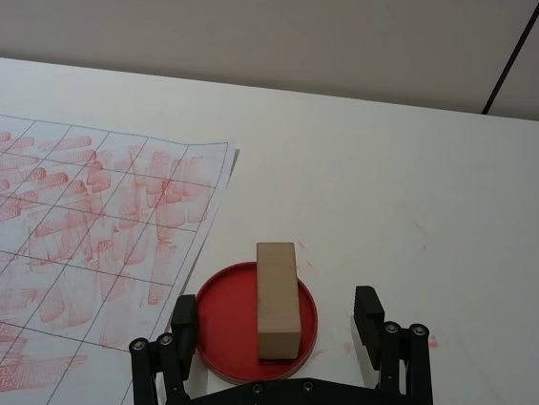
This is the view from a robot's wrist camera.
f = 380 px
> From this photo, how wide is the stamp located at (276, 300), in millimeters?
Approximately 17 mm.
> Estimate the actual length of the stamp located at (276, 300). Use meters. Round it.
Approximately 0.05 m.
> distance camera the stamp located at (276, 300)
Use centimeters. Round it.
Approximately 15 cm.
